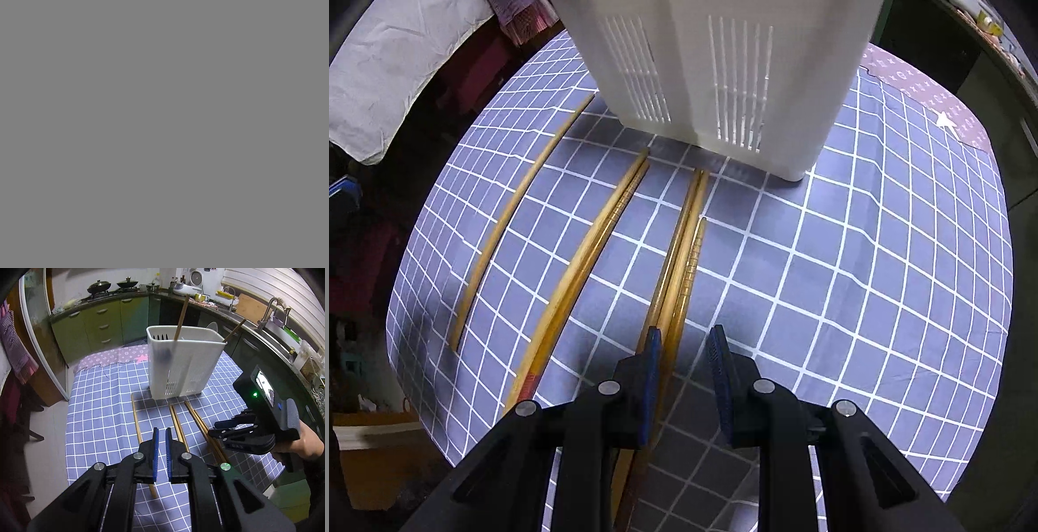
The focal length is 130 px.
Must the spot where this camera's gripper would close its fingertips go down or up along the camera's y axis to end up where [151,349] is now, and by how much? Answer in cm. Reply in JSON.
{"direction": "up", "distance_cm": 11.8}

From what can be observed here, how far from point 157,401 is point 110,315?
4.940ft

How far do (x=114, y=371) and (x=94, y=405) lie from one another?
0.12 meters

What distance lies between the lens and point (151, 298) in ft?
3.95

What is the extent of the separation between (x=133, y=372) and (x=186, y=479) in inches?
12.89

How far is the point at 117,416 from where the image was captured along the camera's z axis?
26.8cm

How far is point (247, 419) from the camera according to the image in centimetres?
19.8

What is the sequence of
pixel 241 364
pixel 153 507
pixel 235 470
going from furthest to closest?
pixel 241 364 → pixel 153 507 → pixel 235 470

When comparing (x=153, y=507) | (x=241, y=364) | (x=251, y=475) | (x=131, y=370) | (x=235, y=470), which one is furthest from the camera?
(x=241, y=364)

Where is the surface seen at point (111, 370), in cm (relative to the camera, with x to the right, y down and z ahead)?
(-15.3, -9.2, 35.0)

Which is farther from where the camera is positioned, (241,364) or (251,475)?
(241,364)

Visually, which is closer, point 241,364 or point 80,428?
point 80,428

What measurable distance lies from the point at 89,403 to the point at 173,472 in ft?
0.94

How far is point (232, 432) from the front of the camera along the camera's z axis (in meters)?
0.18

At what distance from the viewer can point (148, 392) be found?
31.3cm

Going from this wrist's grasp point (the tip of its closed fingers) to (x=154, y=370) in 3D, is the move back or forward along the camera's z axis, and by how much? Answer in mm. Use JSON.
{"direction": "forward", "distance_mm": 88}

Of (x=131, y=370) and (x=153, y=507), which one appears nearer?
(x=153, y=507)

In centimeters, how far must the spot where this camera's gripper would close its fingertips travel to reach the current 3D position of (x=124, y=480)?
7.7

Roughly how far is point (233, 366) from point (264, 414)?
1.236 feet

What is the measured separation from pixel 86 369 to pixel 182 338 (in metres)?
0.32

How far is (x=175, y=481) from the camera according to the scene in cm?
6.8

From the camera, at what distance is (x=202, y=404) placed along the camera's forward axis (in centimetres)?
30.3

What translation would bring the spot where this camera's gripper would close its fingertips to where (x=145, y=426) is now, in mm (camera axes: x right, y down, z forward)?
(-32, 20, 129)

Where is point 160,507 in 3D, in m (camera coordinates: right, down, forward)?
(-0.001, 0.194, 0.166)

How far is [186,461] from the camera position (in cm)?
7.5

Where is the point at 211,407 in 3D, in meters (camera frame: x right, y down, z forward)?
(0.129, 0.017, 0.300)

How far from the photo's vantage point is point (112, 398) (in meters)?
0.29
